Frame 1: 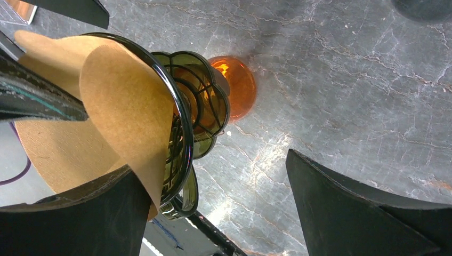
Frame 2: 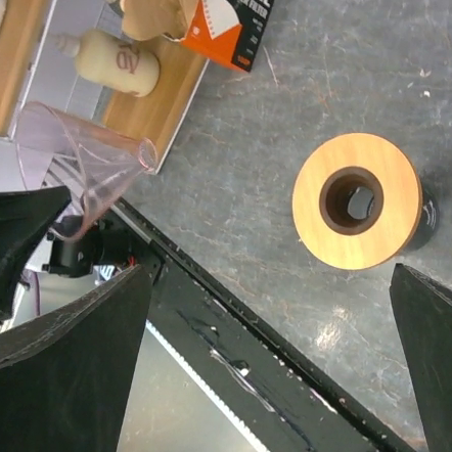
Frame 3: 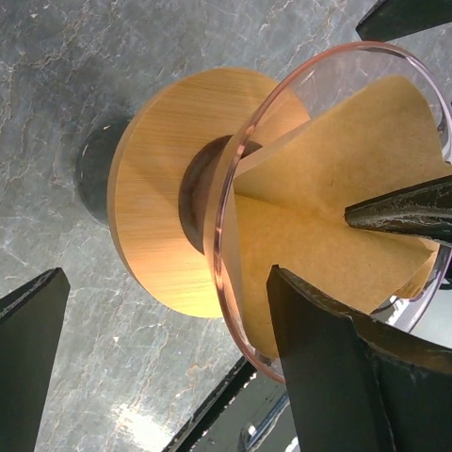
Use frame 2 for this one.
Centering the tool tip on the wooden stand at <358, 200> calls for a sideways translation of 8.1cm to the right.
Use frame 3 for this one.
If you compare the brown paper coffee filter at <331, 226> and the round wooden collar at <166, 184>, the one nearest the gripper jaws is the round wooden collar.
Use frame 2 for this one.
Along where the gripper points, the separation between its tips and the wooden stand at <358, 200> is 19.7cm.
